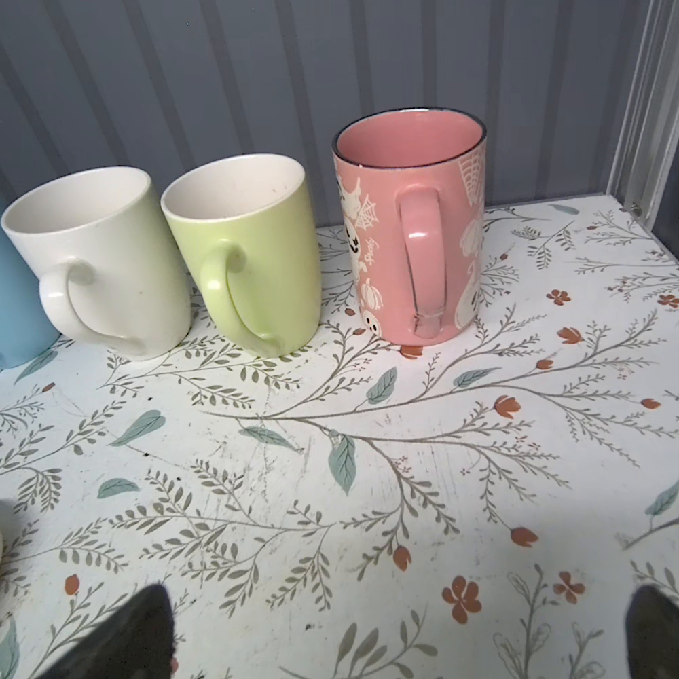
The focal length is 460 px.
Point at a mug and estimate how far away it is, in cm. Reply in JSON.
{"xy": [217, 230], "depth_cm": 23.3}
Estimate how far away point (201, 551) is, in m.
0.215
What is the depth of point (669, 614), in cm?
8.3
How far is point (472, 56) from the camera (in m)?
0.381
